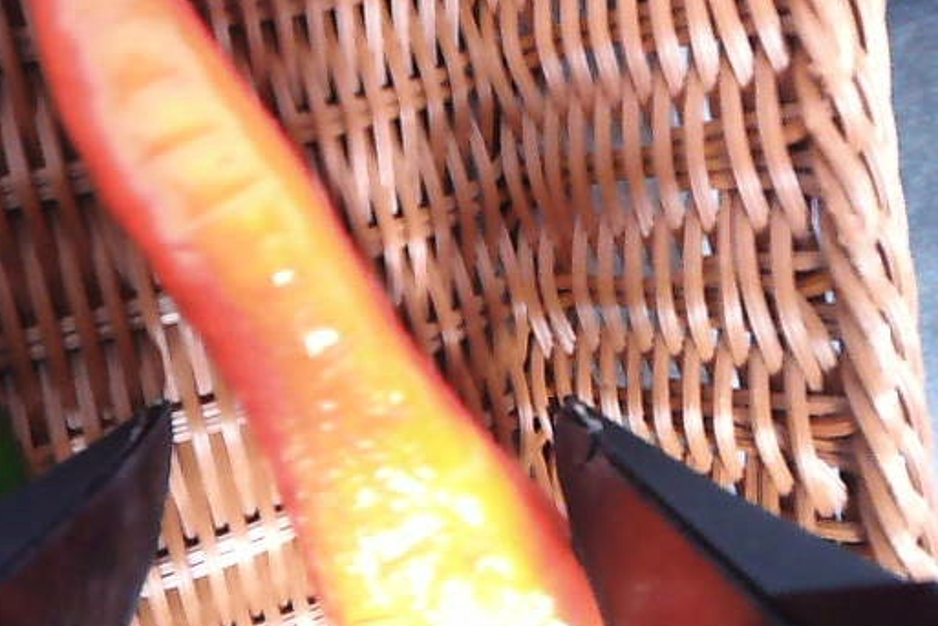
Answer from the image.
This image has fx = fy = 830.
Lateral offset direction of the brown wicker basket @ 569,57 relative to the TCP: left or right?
right
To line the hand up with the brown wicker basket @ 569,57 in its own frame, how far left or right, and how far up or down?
right: 3.3 centimetres / up: 5.4 centimetres
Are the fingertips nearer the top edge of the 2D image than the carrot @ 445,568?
yes
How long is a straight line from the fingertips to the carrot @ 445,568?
1.8 centimetres
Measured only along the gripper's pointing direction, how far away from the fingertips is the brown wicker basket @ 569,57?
3.9 centimetres
